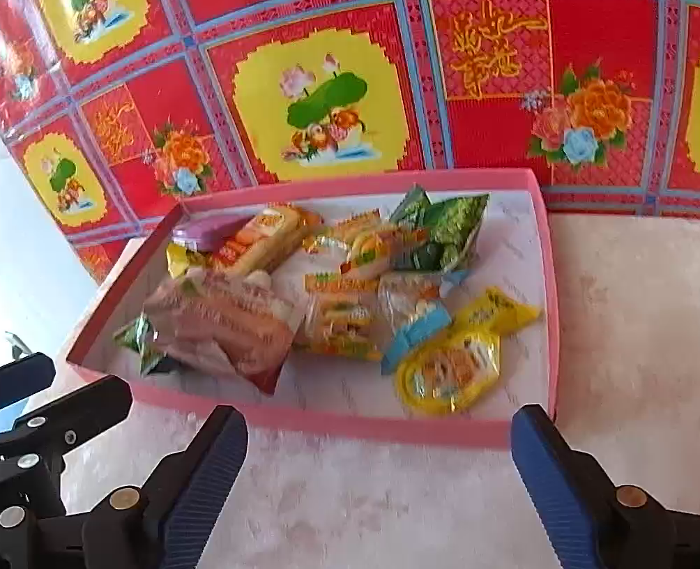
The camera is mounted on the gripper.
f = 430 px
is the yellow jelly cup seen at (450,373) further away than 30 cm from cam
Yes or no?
No.
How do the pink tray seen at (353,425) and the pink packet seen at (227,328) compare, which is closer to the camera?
The pink tray.
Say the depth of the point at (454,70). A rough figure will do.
Around 22 cm.
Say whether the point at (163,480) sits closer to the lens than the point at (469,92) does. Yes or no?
Yes.
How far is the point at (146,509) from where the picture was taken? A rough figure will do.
Around 7 cm.
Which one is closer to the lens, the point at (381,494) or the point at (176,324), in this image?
The point at (381,494).
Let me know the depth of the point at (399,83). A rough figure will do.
Around 24 cm.
